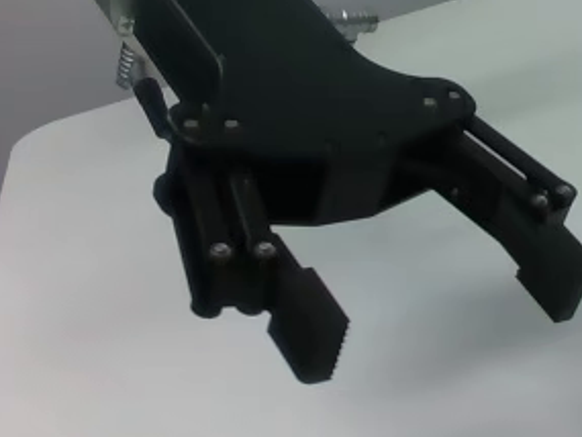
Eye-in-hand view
Ranking pixel (462, 154) and pixel (37, 374) by distance from the camera, which comes out farther? -> The more distant is pixel (37, 374).
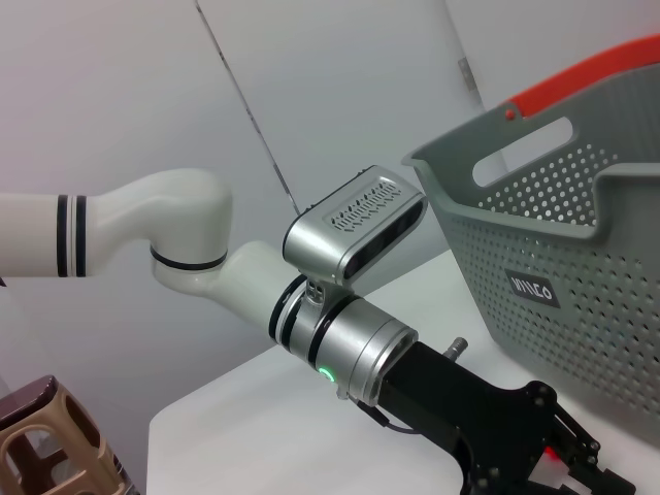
Ranking pixel (532, 341) and pixel (434, 156) by distance from the camera, which comes out farther? -> The more distant is pixel (434, 156).
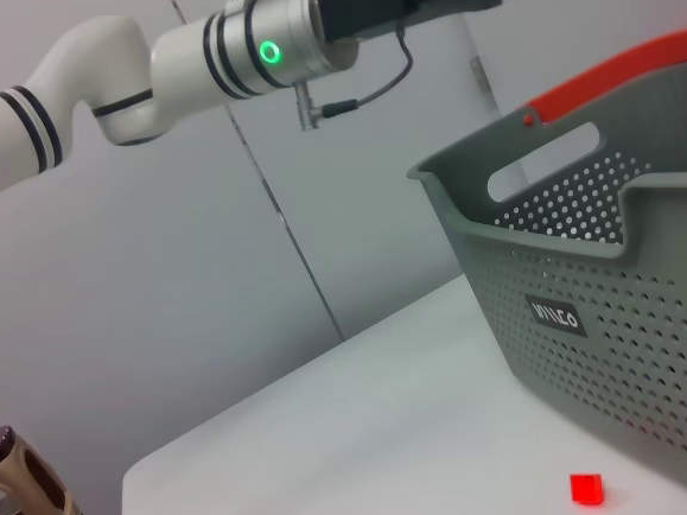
Ranking pixel (646, 411) and pixel (154, 11) by distance from the camera, which comes out farther? -> The more distant is pixel (154, 11).
